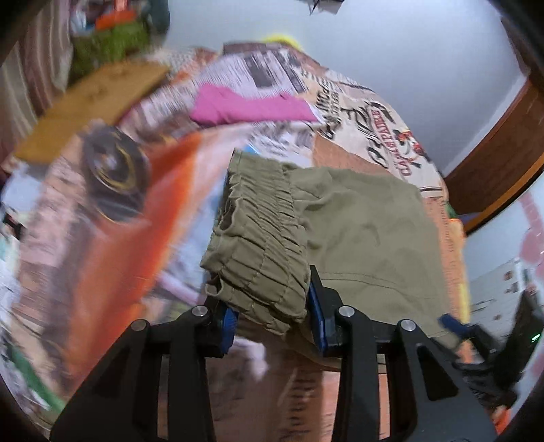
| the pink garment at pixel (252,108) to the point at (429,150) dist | 216.1 centimetres. |
